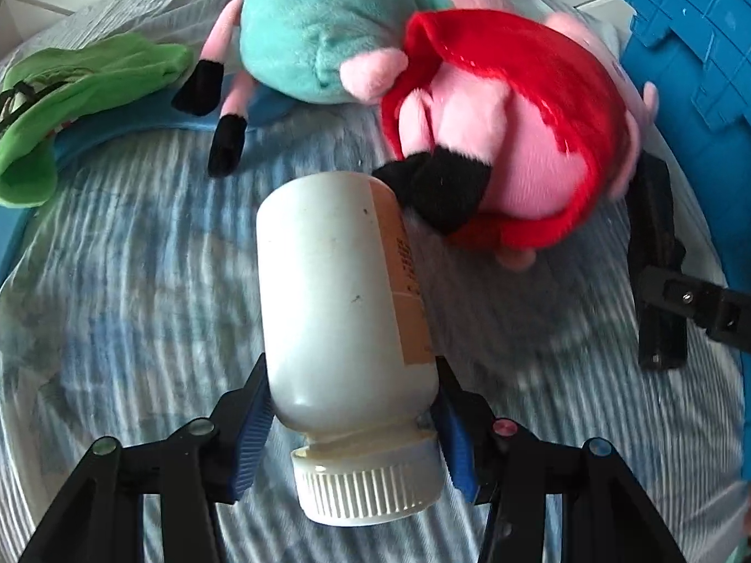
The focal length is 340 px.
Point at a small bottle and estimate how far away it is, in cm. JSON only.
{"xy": [351, 364], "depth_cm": 8.1}
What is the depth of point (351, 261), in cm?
9.1
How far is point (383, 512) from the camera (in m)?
0.07
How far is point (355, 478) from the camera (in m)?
0.07
